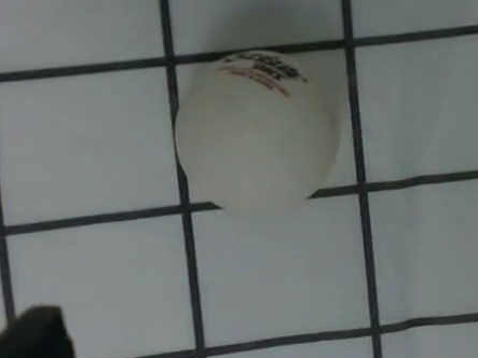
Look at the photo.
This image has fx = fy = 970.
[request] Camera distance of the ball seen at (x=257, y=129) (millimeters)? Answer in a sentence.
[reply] Looking through the camera, the ball seen at (x=257, y=129) is about 222 mm away.
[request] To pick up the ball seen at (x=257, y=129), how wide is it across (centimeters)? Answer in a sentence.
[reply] Measured across, the ball seen at (x=257, y=129) comes to 3.9 cm.
